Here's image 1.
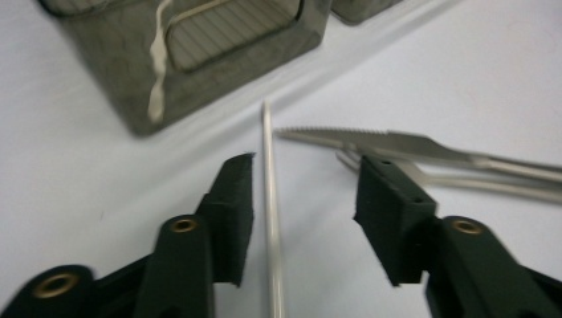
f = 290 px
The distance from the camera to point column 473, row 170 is 6.8 in.
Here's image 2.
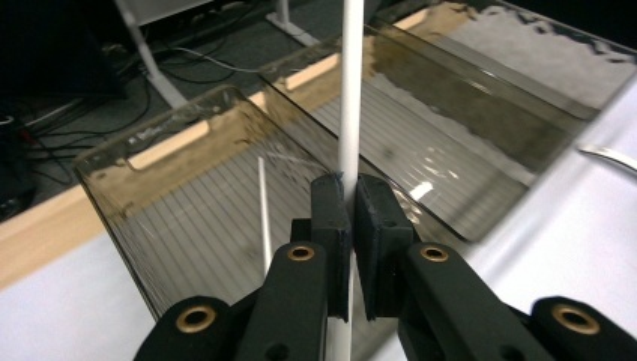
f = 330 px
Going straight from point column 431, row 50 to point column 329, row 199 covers 12.9 in.
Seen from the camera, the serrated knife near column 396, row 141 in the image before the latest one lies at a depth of 7.0 in.
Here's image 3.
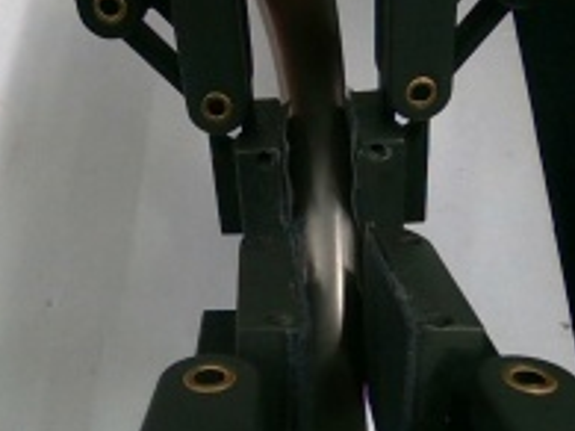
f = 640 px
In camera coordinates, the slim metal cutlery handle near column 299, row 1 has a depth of 4.8 in.
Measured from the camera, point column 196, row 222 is 6.8 in away.
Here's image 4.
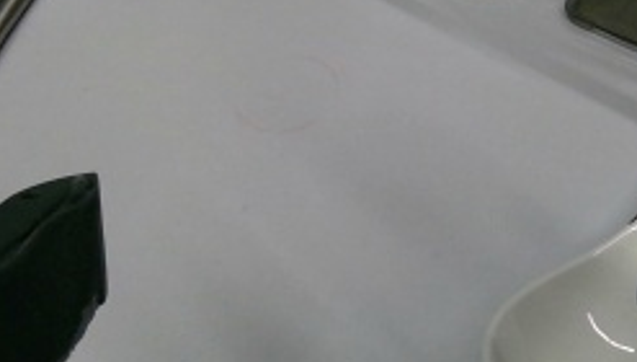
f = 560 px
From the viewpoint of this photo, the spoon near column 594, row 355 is 5.5 in away.
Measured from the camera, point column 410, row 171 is 7.1 in away.
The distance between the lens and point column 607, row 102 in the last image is 7.3 in.
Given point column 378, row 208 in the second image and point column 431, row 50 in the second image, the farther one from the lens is point column 431, row 50 in the second image.
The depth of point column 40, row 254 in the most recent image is 2.6 in.
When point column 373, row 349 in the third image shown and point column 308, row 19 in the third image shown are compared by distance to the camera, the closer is point column 373, row 349 in the third image shown.
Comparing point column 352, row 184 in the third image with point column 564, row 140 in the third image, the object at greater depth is point column 564, row 140 in the third image.
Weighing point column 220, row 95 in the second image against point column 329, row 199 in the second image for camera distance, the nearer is point column 329, row 199 in the second image.
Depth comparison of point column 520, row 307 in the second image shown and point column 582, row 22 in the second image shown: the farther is point column 582, row 22 in the second image shown.
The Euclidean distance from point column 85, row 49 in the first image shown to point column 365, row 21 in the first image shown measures 8.0 in.
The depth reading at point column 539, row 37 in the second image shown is 15.9 in.
